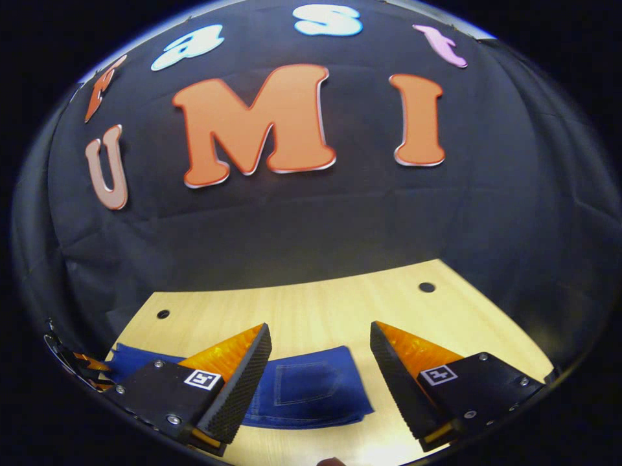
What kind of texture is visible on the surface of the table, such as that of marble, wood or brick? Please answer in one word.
Wood

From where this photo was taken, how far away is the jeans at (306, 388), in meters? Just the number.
0.242

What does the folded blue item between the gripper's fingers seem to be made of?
Denim fabric

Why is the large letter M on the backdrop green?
The large letter M is orange, not green.

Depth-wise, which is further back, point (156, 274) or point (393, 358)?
point (156, 274)

